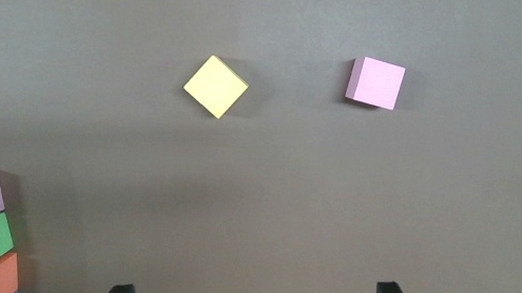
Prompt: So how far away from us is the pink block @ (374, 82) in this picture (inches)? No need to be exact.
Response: approximately 22 in

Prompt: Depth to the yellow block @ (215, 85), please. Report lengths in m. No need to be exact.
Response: approximately 0.55 m

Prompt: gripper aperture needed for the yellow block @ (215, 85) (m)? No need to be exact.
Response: approximately 0.06 m

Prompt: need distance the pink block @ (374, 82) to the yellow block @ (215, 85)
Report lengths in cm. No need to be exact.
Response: approximately 22 cm

